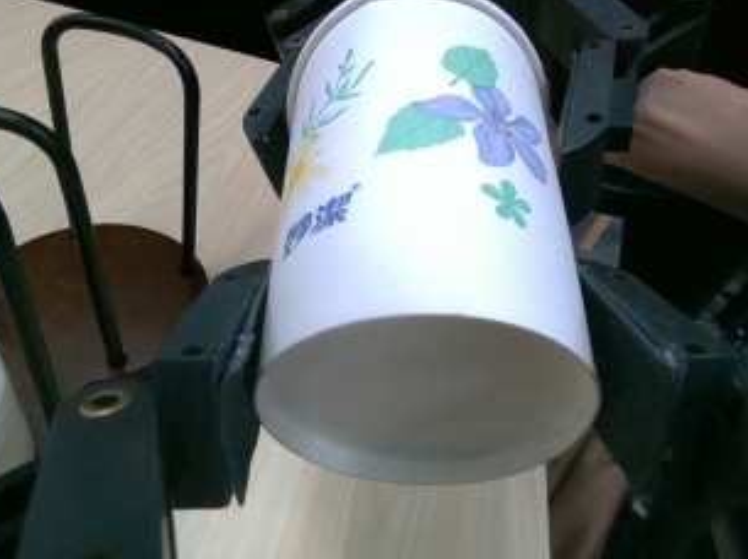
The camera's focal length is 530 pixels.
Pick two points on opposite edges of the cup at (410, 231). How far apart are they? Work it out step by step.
Real size ≈ 4.3 cm
Endpoints: (284, 218), (572, 249)
Apparent size = √((572 − 284)² + (249 − 218)²) = 290 px
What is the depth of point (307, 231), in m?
0.075
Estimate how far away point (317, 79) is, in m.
0.097
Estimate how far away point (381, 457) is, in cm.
8.9
